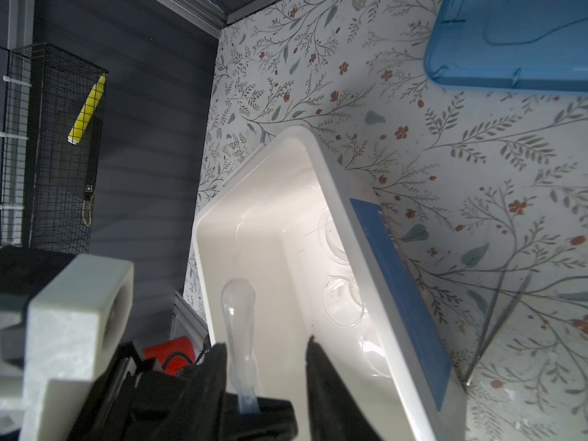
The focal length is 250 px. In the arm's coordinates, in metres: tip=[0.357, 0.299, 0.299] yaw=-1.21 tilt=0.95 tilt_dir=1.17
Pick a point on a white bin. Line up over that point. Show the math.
White bin: pixel (268, 237)
Going straight down, the gripper lands at: (378, 306)
Offset right in the picture ≈ -0.243 m
Offset up in the picture ≈ 0.056 m
Picture right, in the arm's axes = (cos(yaw), sin(yaw)) = (cos(-1.21), sin(-1.21)) = (0.353, -0.936)
Picture up, in the arm's axes = (-sin(yaw), cos(yaw)) = (0.936, 0.353)
Move = offset right × picture right + offset up × picture up = -0.243 × (0.353, -0.936) + 0.056 × (0.936, 0.353) = (-0.033, 0.247) m
New position = tip + move = (0.357, 0.299) + (-0.033, 0.247) = (0.324, 0.546) m
Length of the move = √((-0.033)² + 0.247²) = 0.249 m
Lined up before the move (within 0.02 m)? 0.249 ≥ 0.02, so no
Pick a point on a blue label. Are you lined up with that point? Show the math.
Blue label: pixel (432, 355)
Going straight down, the gripper lands at: (378, 306)
Offset right in the picture ≈ 0.008 m
Offset up in the picture ≈ -0.056 m
Picture right, in the arm's axes = (cos(yaw), sin(yaw)) = (cos(-1.21), sin(-1.21)) = (0.353, -0.936)
Picture up, in the arm's axes = (-sin(yaw), cos(yaw)) = (0.936, 0.353)
Move = offset right × picture right + offset up × picture up = 0.008 × (0.353, -0.936) + (-0.056) × (0.936, 0.353) = (-0.050, -0.027) m
New position = tip + move = (0.357, 0.299) + (-0.050, -0.027) = (0.307, 0.272) m
Length of the move = √((-0.050)² + (-0.027)²) = 0.057 m
Lined up (within 0.02 m)? 0.057 ≥ 0.02, so no
